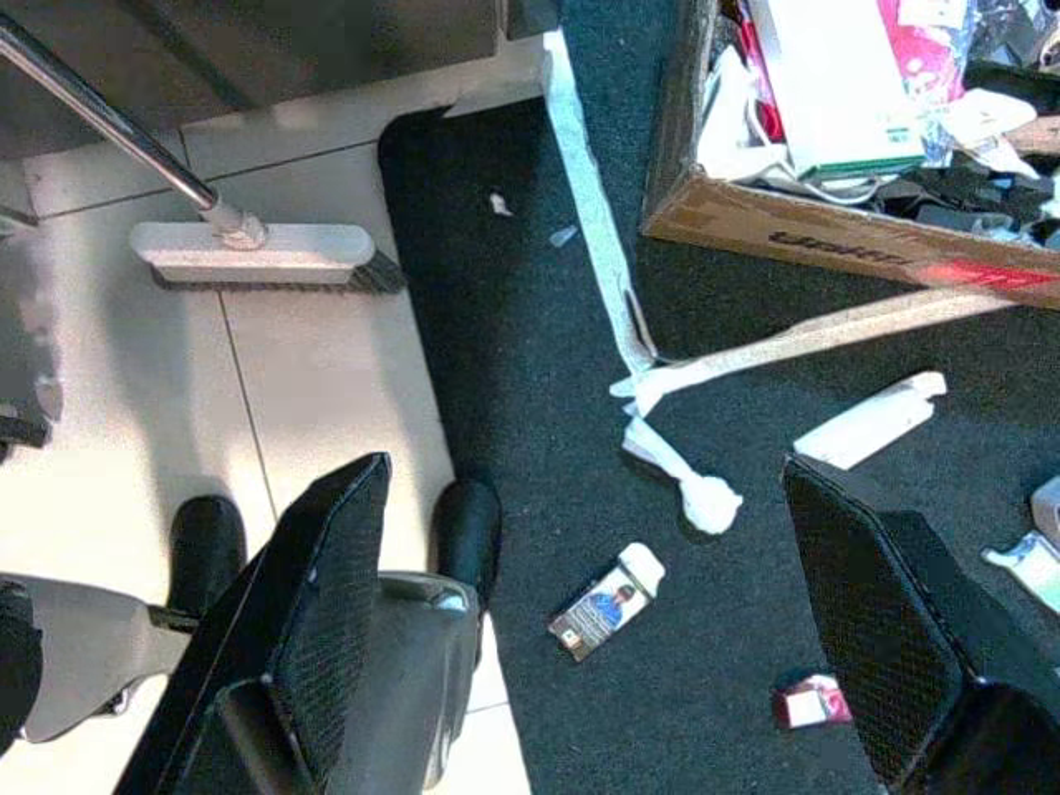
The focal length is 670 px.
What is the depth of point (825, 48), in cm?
51.5
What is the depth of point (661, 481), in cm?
66.9
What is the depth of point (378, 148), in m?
0.656
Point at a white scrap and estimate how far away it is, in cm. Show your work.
Pixel: (855, 434)
Edge pixels: (863, 402), (888, 445)
Size in pixels = sqrt((888 - 863)**2 + (445 - 402)**2) = 50 px
Physical size ~ 4.7 cm
Depth = focal length * physical size / size in pixels = 670 * 4.7 / 50 = 63.0 cm
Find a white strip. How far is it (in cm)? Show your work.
Pixel: (560, 91)
Edge pixels: (545, 37), (640, 371)
Size in pixels = sqrt((640 - 545)**2 + (371 - 37)**2) = 347 px
Physical size ~ 34.1 cm
Depth = focal length * physical size / size in pixels = 670 * 34.1 / 347 = 65.8 cm
